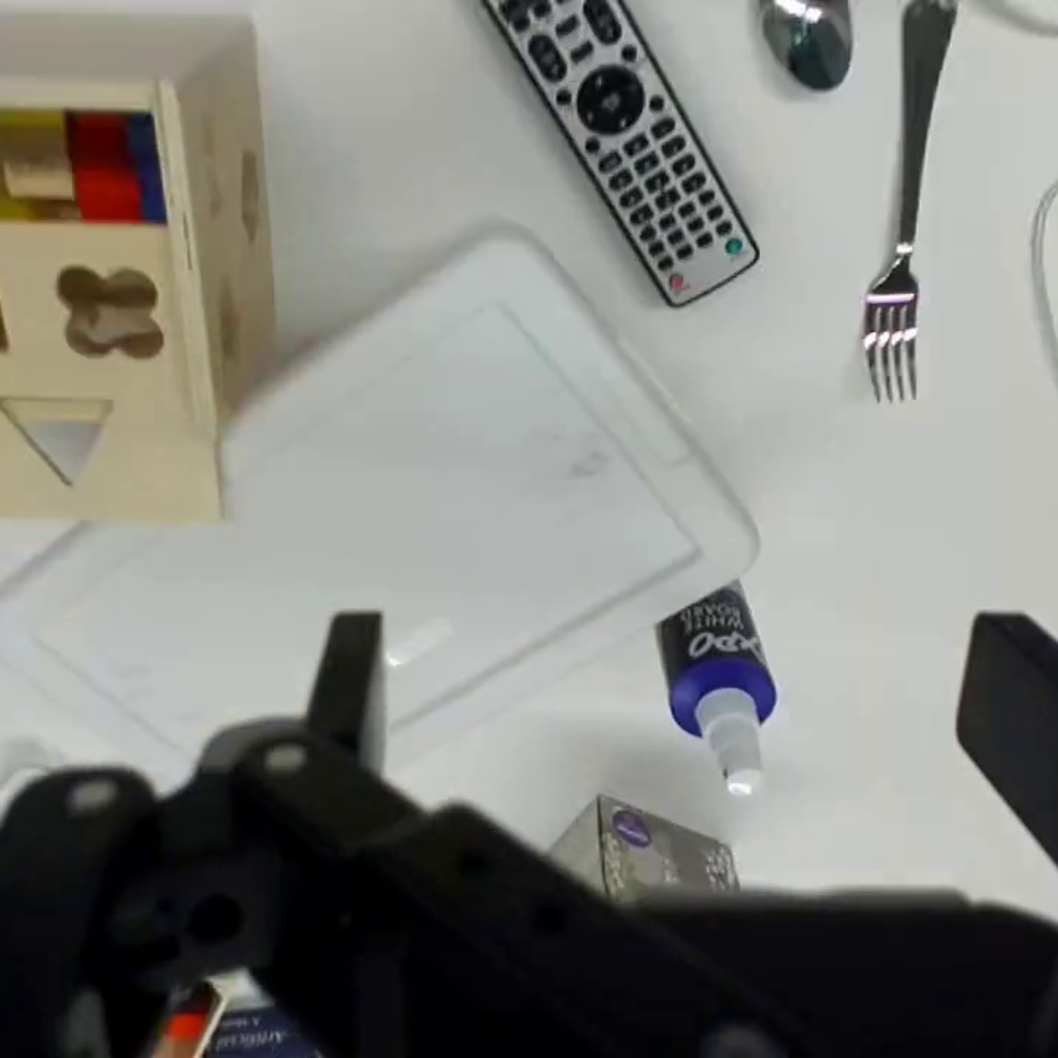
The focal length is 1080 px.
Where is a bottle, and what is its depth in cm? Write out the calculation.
Location: (717, 673)
Edges: (672, 711), (771, 679)
Apparent size = √((771 - 672)² + (711 - 679)²) = 104 px
Physical size ≈ 5.0 cm
Depth = focal length · physical size / apparent size = 1080 · 5.0 / 104 = 51.9 cm
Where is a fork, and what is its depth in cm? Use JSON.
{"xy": [901, 299], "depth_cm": 54.5}
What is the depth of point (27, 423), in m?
0.461
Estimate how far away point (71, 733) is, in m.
0.690
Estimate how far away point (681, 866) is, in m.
0.696
